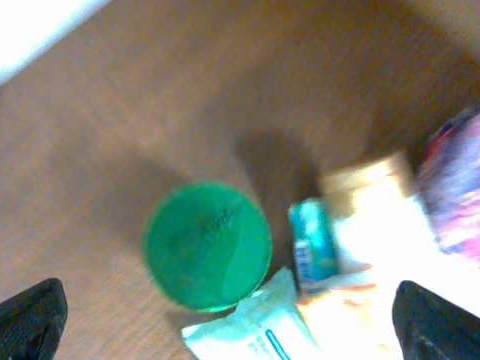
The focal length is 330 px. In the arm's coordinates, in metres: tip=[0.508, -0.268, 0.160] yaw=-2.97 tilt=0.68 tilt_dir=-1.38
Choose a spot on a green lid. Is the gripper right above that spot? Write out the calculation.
Green lid: at (207, 238)
Where the gripper would land: (228, 283)
Gap right in the image ≈ -0.011 m
Gap up in the image ≈ 0.023 m
Image right, in the arm's axes = (cos(yaw), sin(yaw)) = (cos(-2.97), sin(-2.97)) = (-0.985, -0.171)
Image up, in the arm's axes = (-sin(yaw), cos(yaw)) = (0.171, -0.985)
Move = gap right × image right + gap up × image up = -0.011 × (-0.985, -0.171) + 0.023 × (0.171, -0.985) = (0.015, -0.021) m
Target = tip + move = (0.508, -0.268) + (0.015, -0.021) = (0.523, -0.289) m
Distance to move = √(0.015² + (-0.021)²) = 0.026 m
Lined up (within 0.02 m)? 0.026 ≥ 0.02, so no
